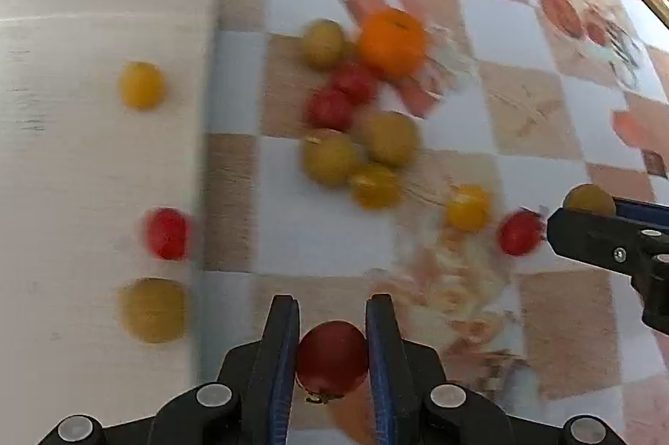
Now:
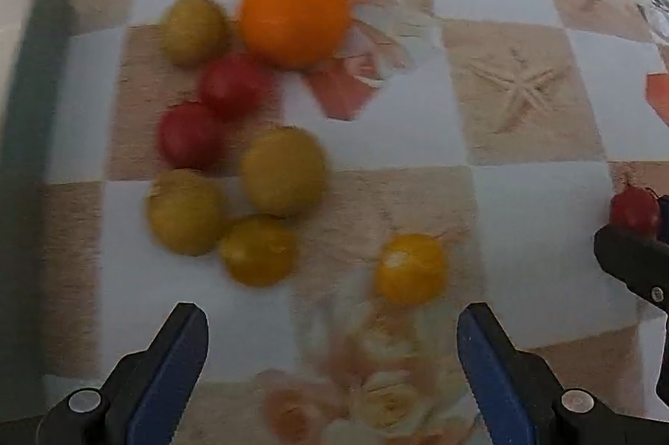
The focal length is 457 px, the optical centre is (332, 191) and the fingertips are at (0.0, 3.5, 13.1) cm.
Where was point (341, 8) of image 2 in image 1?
[420, 45]
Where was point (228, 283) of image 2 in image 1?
[353, 208]
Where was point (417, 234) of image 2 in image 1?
[475, 186]
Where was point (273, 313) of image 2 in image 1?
[379, 231]
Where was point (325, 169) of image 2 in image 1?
[415, 143]
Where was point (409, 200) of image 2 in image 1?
[460, 171]
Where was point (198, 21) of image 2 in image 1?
[333, 38]
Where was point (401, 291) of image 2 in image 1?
[465, 220]
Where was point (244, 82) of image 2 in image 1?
[364, 83]
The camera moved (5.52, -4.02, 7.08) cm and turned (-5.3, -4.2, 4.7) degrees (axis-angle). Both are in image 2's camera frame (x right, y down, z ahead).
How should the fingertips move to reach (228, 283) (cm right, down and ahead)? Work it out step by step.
In image 1: (353, 208)
Lens distortion: small
Corrected for the turn = (353, 208) rotated by (5.3, 4.2, -4.7) degrees = (386, 163)
Parallax in x = 386 - 228 = 158 px
Pixels from centre = 386 - 332 = 54 px
Depth = (focal length * move right - pixels from centre * move ahead) / parallax = (457 * 5.52 - 54 * 7.08) / 158 = (2522.64 - 382.32) / 158 = 2140.32 / 158 = 13.5 cm
Right of the camera: about -3.2 cm
Down from the camera: about 2.8 cm
Offset = (right, down, depth) - fingertips = (-3.2, 2.8, 13.5) - (0.0, 3.5, 13.1) = (-3.2, -0.7, 0.4) cm
Is that point where the fingertips would close? maybe
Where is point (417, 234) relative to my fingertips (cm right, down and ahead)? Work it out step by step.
In image 1: (475, 186)
Lens distortion: small
Corrected for the turn = (475, 186) rotated by (5.3, 4.2, -4.7) degrees = (511, 129)
Parallax in y = 129 - 234 = -105 px
Pixels from centre = 129 - 191 = -62 px
Depth = (focal length * move down - pixels from centre * move ahead) / parallax = (457 * (-4.02) - (-62) * 7.08) / (-105) = (-1837.14 - (-438.96)) / (-105) = -1398.18 / (-105) = 13.3 cm
Right of the camera = (x - centre x) * depth / focal length = (417 - 332) * 13.3 / 457 = 2.5 cm
Down from the camera = (y - centre y) * depth / focal length = (234 - 191) * 13.3 / 457 = 1.3 cm
Offset = (right, down, depth) - fingertips = (2.5, 1.3, 13.3) - (0.0, 3.5, 13.1) = (2.5, -2.2, 0.2) cm
Is that point where the fingertips would close? no
